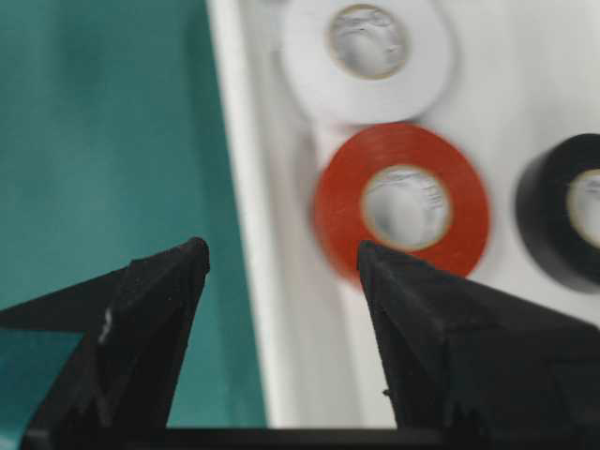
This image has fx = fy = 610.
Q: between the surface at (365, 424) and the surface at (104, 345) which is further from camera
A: the surface at (365, 424)
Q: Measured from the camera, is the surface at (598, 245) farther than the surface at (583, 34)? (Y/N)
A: N
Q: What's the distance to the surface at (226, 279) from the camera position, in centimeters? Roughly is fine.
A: about 25 cm
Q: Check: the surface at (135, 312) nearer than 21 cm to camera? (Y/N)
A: Y
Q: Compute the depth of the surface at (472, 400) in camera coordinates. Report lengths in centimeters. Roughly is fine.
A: about 8 cm
